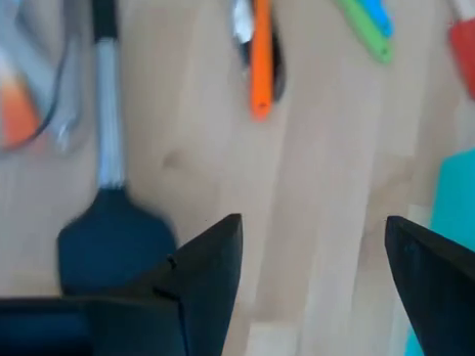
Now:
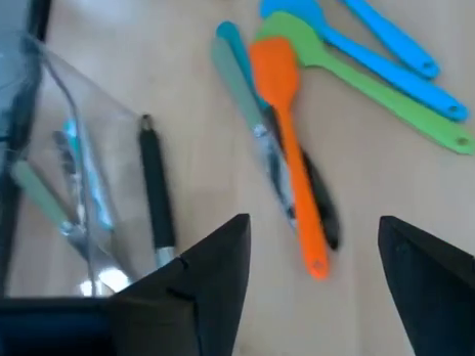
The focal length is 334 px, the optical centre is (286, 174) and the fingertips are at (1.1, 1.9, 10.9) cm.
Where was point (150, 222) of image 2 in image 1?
[91, 11]
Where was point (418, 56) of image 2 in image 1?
out of view
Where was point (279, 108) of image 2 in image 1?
out of view
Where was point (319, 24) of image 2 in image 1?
out of view
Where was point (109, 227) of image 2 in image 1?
out of view
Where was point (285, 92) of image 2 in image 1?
out of view
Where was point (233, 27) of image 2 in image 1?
out of view
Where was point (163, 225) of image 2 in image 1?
[105, 15]
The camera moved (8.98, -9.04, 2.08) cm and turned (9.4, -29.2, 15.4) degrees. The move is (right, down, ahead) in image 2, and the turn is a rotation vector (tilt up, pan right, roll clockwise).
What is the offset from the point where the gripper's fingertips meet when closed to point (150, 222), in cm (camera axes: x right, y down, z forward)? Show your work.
Same point in image 1: (91, 11)
Lens distortion: small
Corrected for the turn = (91, 11) rotated by (-9.4, 29.2, -15.4) degrees = (261, 119)
Parallax in x = 261 - 150 = 111 px
Pixels from centre = 261 - 286 = -25 px
Depth = (focal length * move right - pixels from centre * move ahead) / parallax = (334 * 8.98 - (-25) * 2.08) / 111 = (2999.32 - (-52)) / 111 = 3051.32 / 111 = 27.5 cm
Right of the camera = (x - centre x) * depth / focal length = (150 - 286) * 27.5 / 334 = -11.2 cm
Down from the camera = (y - centre y) * depth / focal length = (222 - 174) * 27.5 / 334 = 4.0 cm
Offset = (right, down, depth) - fingertips = (-11.2, 4.0, 27.5) - (1.1, 1.9, 10.9) = (-12.3, 2.1, 16.6) cm
If I closed now, would that point be between the fingertips? no
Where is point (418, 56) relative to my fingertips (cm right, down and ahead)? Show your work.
Same point in image 1: out of view, so can't triangulate
Estimated depth ~ 26.2 cm
Right of the camera = (x - centre x) * depth / focal length = (418 - 286) * 26.2 / 334 = 10.4 cm
Down from the camera = (y - centre y) * depth / focal length = (56 - 174) * 26.2 / 334 = -9.3 cm
Offset = (right, down, depth) - fingertips = (10.4, -9.3, 26.2) - (1.1, 1.9, 10.9) = (9.3, -11.2, 15.3) cm
If I closed now, would that point be between the fingertips? no
